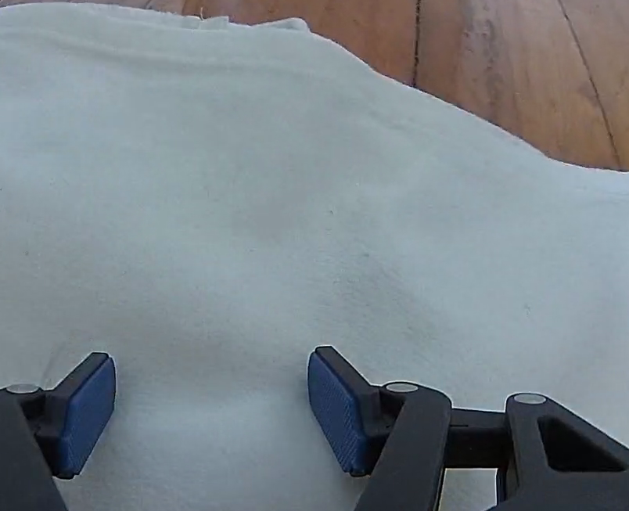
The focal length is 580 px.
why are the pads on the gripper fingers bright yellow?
they're not yellow, the pads are blue.
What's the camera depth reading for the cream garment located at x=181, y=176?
It's 0.176 m away.
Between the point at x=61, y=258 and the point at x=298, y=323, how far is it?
About 0.069 m apart.
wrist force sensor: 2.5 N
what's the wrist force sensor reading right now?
the wrist force sensor reads 2.5 N.
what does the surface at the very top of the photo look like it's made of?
wood, probably floorboards
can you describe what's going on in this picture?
a big piece of pale, off-white fabric is spread out and fills most of the view, with a bit of brown floor showing along the top. two dark gripper fingers with blue pads reach in from the bottom, held apart with nothing between them but the cloth below.
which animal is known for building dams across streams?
the beaver
